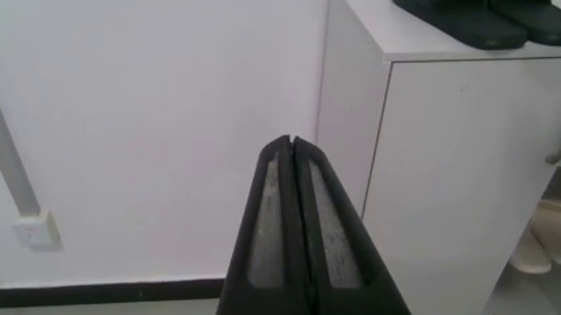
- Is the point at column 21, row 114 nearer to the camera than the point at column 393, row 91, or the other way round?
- Looks like the point at column 393, row 91.
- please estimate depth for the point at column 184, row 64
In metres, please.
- 0.644 m, roughly.
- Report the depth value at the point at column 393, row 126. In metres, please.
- The camera is 0.440 m from the point at column 393, row 126.
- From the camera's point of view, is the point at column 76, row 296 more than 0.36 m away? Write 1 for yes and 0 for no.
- 1
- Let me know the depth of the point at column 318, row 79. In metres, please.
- Estimated at 0.684 m.
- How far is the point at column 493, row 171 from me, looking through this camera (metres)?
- It's 0.501 m away.
